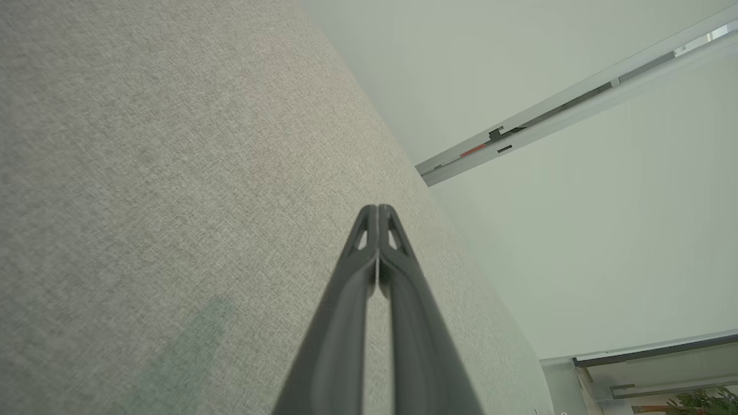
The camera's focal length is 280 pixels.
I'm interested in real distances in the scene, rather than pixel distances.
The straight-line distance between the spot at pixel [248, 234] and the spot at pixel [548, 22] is 66.3 centimetres.
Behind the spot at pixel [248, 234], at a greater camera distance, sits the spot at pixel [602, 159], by 47.9 centimetres.
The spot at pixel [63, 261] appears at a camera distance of 10.7 centimetres.
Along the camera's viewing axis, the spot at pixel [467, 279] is 42.9 centimetres out.
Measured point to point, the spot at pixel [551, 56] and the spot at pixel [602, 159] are 28.5 centimetres apart.
